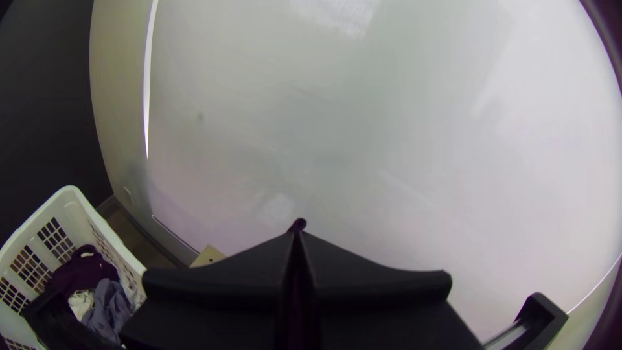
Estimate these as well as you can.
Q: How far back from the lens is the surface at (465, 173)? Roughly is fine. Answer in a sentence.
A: It's roughly 11 inches from the lens.
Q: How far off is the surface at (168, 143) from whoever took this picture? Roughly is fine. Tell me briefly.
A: Somewhere near 20 inches.
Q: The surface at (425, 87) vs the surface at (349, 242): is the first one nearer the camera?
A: yes
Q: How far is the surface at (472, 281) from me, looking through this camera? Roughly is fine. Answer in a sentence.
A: The depth is 14 inches.
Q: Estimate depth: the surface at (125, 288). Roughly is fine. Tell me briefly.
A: Somewhere near 15 inches.
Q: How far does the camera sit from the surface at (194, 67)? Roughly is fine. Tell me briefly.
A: 14 inches.
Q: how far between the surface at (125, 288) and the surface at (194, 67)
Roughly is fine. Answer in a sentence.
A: My estimate is 21 inches.
